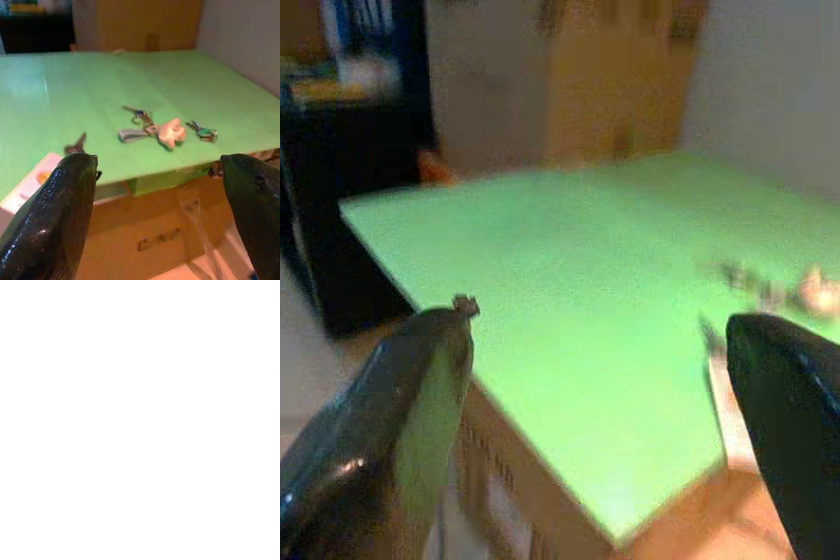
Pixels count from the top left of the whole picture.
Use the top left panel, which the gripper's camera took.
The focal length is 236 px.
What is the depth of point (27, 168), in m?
0.280
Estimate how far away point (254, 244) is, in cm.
7.4
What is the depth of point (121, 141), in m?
0.336
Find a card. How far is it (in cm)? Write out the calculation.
Pixel: (35, 181)
Opposite edges: (5, 210), (59, 154)
Size in pixels = sqrt((59 - 5)^2 + (210 - 154)^2) = 78 px
Physical size: about 8.9 cm
Depth = focal length * physical size / size in pixels = 236 * 8.9 / 78 = 26.9 cm
